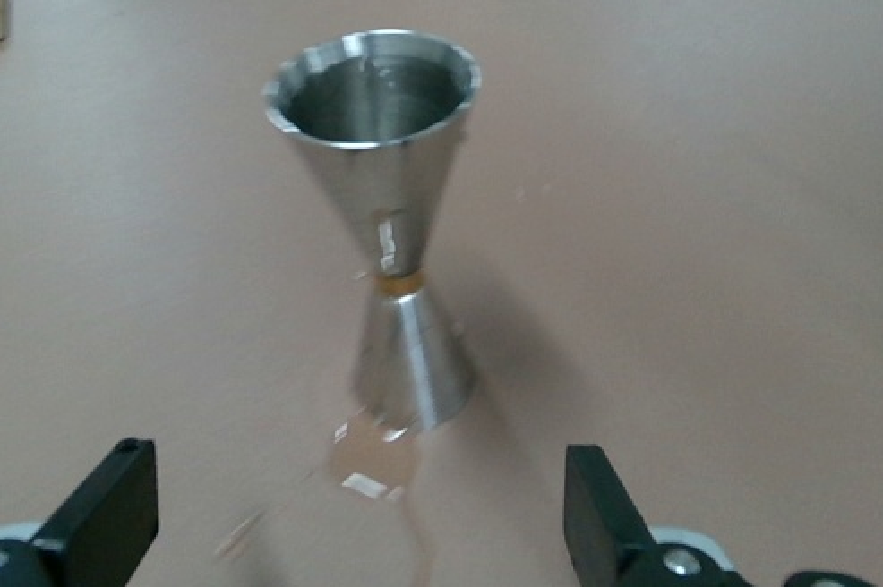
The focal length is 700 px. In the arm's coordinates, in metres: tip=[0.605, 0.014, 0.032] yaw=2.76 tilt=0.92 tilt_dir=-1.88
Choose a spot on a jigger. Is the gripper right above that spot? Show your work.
Jigger: at (371, 104)
Spot straight below the gripper: (387, 526)
Gap right in the picture ≈ 0.008 m, after correcting for the viewing angle (in raw pixels, the point is left of the landing spot)
Gap up in the picture ≈ 0.068 m
Picture right, in the arm's axes = (cos(yaw), sin(yaw)) = (cos(2.76), sin(2.76)) = (-0.928, 0.372)
Picture up, in the arm's axes = (-sin(yaw), cos(yaw)) = (-0.372, -0.928)
Move = gap right × picture right + gap up × picture up = 0.008 × (-0.928, 0.372) + 0.068 × (-0.372, -0.928) = (-0.033, -0.060) m
Target = tip + move = (0.605, 0.014) + (-0.033, -0.060) = (0.572, -0.046) m
Distance to move = √((-0.033)² + (-0.060)²) = 0.068 m
Lined up (within 0.02 m)? 0.068 ≥ 0.02, so no
